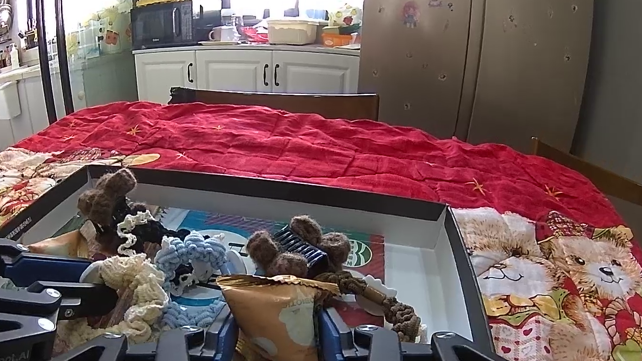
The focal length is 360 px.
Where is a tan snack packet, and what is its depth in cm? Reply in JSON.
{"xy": [272, 309], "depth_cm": 12.2}
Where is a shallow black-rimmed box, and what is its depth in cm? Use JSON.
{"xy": [428, 266], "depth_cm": 23.6}
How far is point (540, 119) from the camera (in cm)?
101.8
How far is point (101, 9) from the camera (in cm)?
162.8
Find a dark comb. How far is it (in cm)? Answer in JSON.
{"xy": [291, 243], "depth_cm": 21.0}
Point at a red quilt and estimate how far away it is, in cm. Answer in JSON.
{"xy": [568, 350], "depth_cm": 16.2}
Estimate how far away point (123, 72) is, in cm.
194.7
